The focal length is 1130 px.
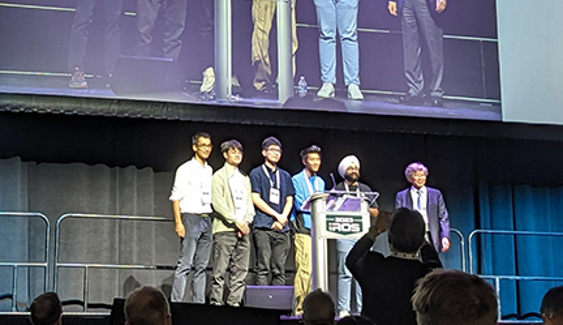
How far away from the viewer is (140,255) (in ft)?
32.3

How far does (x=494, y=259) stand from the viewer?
35.9 ft

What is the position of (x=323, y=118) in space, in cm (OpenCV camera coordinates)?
(32, -34, 865)

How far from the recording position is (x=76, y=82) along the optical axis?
8.01 metres

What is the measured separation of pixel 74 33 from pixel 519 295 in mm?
5084

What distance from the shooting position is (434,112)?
8847mm

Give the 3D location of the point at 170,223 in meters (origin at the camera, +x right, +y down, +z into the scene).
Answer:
(-1.00, 0.55, 10.16)

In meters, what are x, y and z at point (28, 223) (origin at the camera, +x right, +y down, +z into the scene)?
(-2.20, 0.54, 9.71)

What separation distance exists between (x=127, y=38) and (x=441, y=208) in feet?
9.32

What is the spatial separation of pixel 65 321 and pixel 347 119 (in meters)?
2.69

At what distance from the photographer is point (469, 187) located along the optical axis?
10.9m

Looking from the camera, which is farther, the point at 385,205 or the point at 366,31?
the point at 385,205

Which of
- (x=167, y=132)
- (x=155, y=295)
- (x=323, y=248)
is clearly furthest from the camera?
(x=167, y=132)

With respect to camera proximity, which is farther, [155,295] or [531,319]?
[531,319]

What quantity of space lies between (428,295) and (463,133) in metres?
7.03

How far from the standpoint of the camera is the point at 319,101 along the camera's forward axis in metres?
8.58

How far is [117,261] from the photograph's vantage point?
9.74 meters

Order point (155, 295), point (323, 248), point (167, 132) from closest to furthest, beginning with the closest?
point (155, 295) → point (323, 248) → point (167, 132)

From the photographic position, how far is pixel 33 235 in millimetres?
9665

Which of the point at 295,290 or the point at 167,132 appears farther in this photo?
the point at 167,132

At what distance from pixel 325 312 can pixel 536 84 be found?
525 cm

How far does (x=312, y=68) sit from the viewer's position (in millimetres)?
8608

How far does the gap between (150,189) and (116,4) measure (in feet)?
7.21
